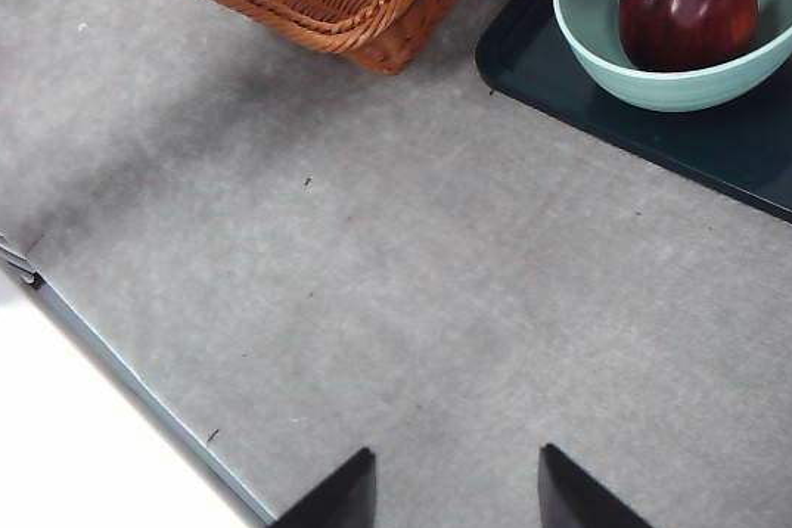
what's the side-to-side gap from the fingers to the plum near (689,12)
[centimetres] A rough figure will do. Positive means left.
-10
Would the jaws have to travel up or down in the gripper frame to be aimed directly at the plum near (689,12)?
up
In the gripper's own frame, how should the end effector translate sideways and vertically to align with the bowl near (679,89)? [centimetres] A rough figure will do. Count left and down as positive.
(-9, -6)
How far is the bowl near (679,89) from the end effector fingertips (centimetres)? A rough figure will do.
22
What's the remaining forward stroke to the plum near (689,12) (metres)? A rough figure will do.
0.22
